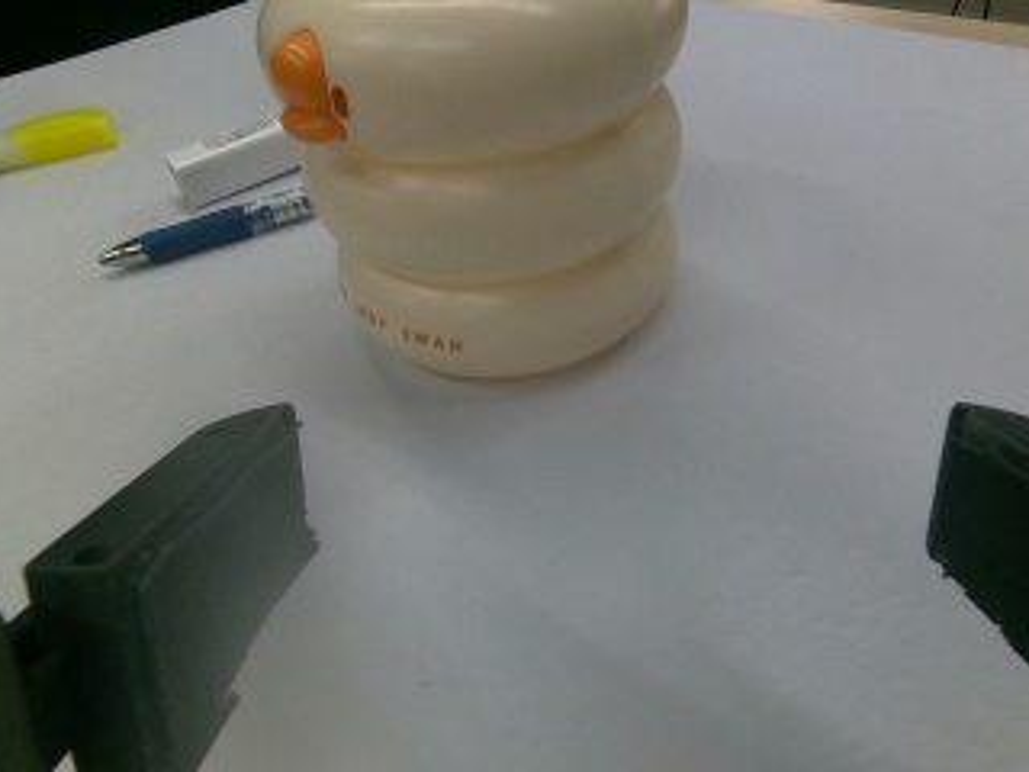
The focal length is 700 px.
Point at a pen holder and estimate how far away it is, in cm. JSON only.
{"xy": [480, 114], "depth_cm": 13.9}
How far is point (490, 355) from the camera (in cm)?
18.0
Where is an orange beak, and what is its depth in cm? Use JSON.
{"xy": [319, 104], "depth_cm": 14.1}
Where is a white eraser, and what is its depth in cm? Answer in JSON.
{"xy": [239, 159], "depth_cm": 28.6}
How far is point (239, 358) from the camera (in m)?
0.214
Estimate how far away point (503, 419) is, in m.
0.186
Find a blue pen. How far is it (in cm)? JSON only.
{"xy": [242, 220], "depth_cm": 26.3}
